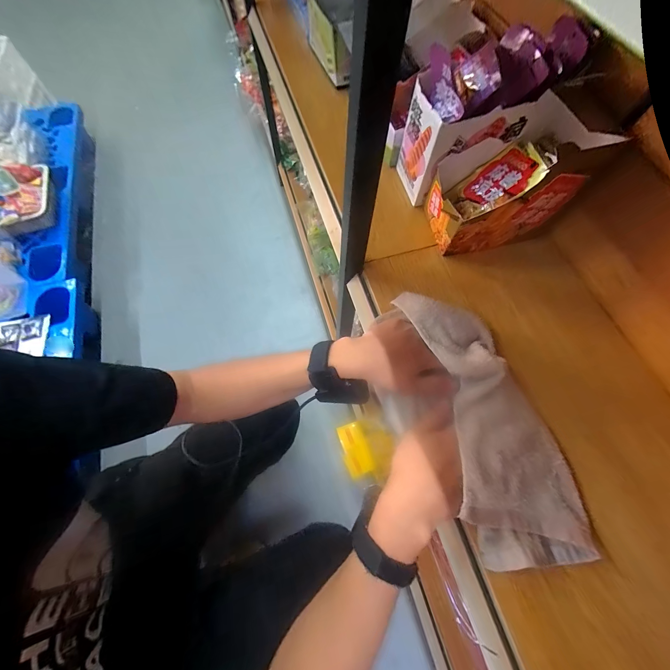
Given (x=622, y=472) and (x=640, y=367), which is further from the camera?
(x=640, y=367)

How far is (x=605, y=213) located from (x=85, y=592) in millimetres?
696

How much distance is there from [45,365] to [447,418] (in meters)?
0.404

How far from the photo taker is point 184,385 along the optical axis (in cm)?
34.8

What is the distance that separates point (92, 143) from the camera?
129.9 cm

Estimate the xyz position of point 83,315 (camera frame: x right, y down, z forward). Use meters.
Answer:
(-0.877, -0.066, 0.991)

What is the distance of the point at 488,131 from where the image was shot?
376 millimetres

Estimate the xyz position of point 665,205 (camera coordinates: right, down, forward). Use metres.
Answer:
(0.387, -0.151, 0.333)

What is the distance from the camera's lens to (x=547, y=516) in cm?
29.8

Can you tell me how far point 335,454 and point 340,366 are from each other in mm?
594

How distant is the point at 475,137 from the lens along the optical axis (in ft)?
1.234

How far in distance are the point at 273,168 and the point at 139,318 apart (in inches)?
37.84

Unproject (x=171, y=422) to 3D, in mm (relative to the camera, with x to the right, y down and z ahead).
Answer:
(-206, 110, 360)

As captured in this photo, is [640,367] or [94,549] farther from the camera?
[640,367]

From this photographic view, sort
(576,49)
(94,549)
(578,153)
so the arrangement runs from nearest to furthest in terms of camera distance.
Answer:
(94,549) → (578,153) → (576,49)

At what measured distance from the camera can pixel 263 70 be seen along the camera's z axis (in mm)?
1076

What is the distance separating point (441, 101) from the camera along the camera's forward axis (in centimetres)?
37.6

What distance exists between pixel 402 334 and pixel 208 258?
132.3cm

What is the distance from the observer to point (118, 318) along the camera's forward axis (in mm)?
1348

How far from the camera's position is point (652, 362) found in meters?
0.360

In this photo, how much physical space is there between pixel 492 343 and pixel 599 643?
1.014ft

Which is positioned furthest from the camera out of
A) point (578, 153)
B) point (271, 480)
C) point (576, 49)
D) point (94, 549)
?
point (271, 480)
